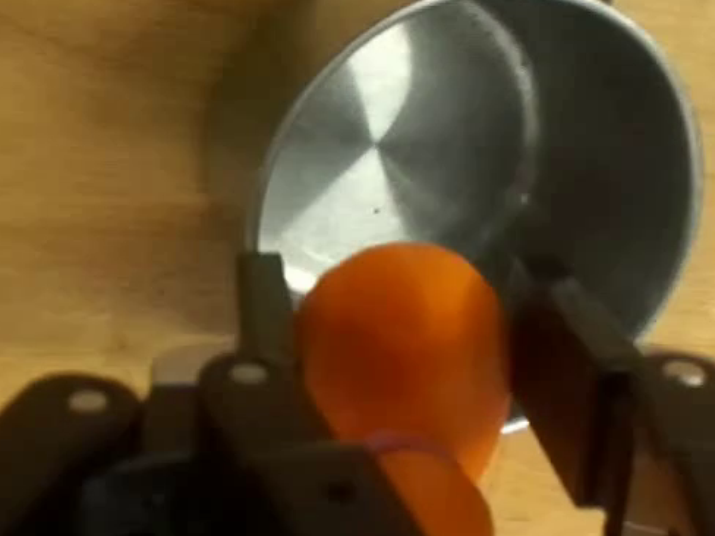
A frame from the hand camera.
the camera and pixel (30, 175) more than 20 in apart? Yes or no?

No.

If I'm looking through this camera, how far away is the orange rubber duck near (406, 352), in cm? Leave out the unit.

15.9

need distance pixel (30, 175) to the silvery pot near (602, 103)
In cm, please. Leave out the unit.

13.2

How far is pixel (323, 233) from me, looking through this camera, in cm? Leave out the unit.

26.7

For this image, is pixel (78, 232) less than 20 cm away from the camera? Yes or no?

No.

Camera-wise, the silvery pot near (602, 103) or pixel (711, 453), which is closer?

pixel (711, 453)

